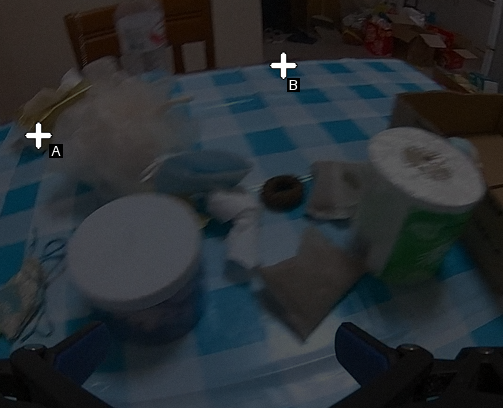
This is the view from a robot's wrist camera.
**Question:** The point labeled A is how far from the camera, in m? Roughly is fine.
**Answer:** 0.43 meters

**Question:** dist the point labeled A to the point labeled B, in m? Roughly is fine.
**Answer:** 0.46 meters

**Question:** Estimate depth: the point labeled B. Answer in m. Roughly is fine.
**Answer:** 0.65 meters

